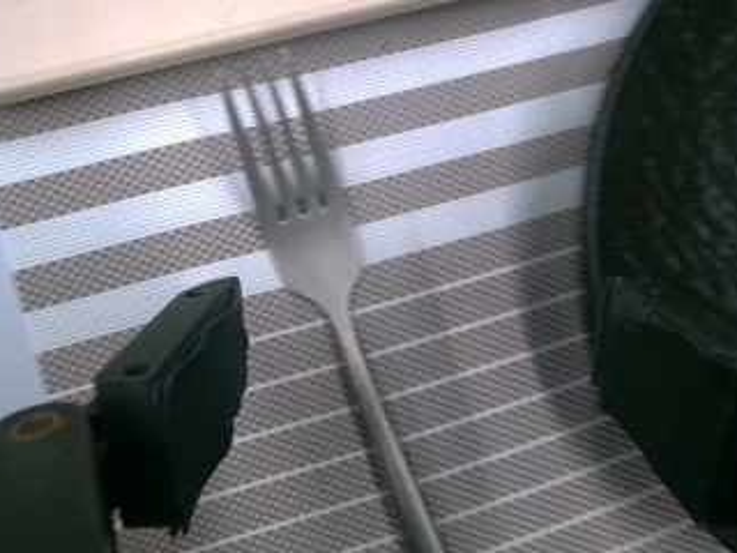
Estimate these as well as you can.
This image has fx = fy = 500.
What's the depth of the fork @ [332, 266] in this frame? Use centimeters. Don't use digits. fourteen centimetres
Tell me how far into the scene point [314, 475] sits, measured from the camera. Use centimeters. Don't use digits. fourteen centimetres
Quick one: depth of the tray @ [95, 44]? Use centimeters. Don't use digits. fourteen centimetres
